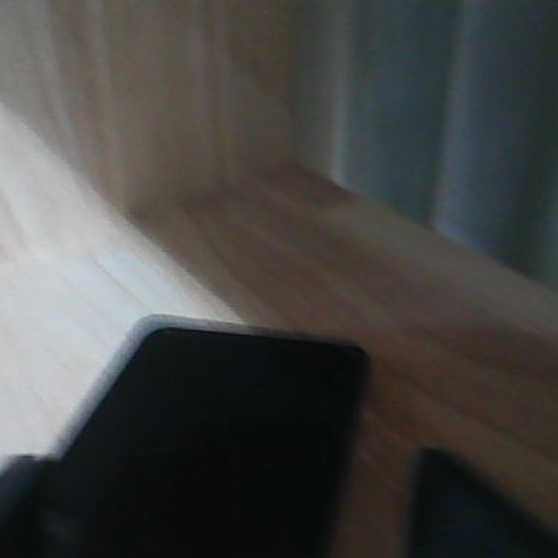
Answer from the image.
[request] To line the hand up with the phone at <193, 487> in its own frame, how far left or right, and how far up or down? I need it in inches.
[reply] left 0.4, then down 1.5
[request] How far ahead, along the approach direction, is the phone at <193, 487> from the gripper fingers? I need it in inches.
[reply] 2.4
